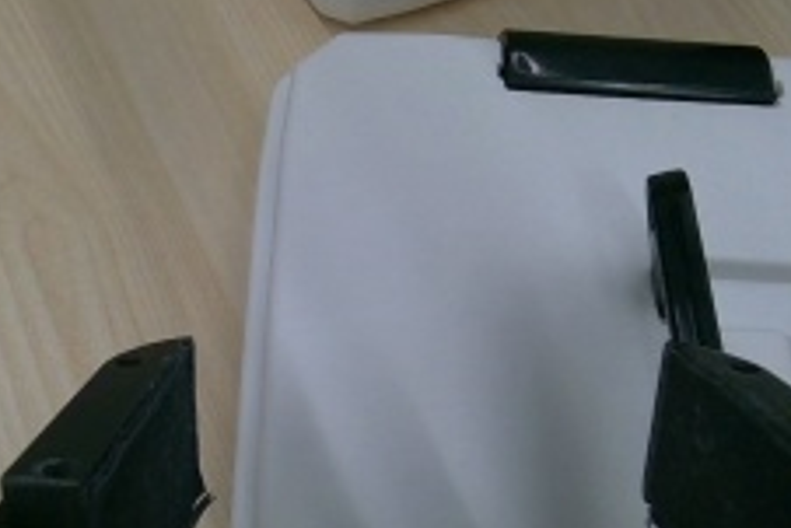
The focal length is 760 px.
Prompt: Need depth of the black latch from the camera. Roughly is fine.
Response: 0.18 meters

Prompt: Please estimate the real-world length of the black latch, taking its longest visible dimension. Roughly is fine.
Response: 0.07 meters

